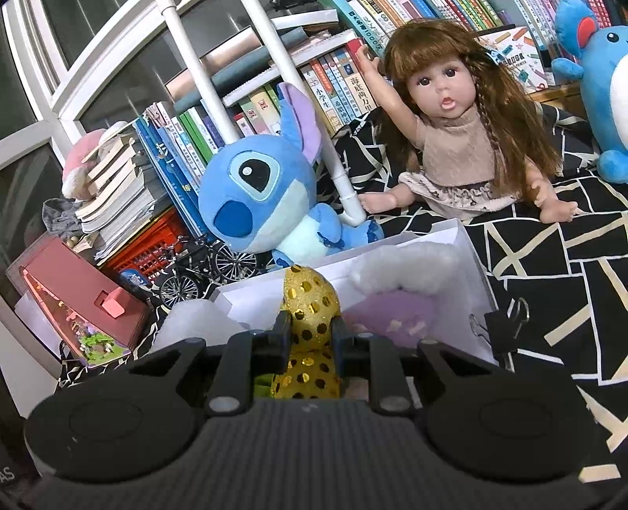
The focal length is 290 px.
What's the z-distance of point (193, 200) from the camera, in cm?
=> 41.7
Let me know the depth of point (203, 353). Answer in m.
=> 0.082
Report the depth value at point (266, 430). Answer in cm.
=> 4.8
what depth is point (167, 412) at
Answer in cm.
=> 4.9
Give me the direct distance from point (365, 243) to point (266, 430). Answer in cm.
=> 25.2
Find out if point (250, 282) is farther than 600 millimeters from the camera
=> Nope.
